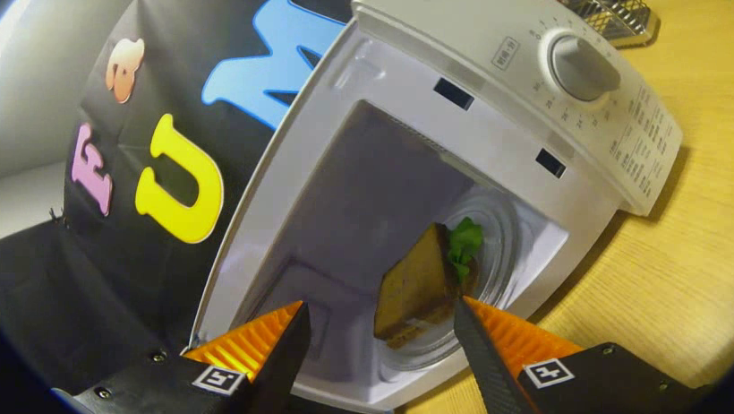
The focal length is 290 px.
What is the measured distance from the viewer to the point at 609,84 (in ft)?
0.316

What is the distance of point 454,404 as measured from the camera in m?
0.206

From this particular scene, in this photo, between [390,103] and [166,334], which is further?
[166,334]

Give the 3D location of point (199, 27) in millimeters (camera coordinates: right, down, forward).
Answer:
(-420, -488, 491)

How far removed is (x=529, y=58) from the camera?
0.362 feet

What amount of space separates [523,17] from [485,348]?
6.90 inches

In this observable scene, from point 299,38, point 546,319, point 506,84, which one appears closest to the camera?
point 506,84

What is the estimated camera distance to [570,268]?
0.174 meters

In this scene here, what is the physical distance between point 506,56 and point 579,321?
204 mm

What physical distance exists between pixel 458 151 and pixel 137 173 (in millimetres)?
834

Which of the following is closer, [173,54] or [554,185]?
[554,185]

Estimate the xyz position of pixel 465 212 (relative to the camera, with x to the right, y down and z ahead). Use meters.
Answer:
(0.106, 0.008, 0.304)

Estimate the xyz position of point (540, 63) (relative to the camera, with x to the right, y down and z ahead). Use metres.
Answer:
(0.086, -0.081, 0.111)

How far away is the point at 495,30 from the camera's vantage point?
0.106 metres

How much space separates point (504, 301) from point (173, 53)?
854 mm

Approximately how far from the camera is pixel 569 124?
121 millimetres

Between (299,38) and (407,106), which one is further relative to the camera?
(299,38)

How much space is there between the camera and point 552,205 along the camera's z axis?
15.9 centimetres

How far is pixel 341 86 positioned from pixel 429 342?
0.244 metres

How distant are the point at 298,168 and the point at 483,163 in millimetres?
104

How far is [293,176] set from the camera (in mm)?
160

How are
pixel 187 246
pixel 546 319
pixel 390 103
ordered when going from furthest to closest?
pixel 187 246 > pixel 546 319 > pixel 390 103

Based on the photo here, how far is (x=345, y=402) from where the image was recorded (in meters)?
0.228
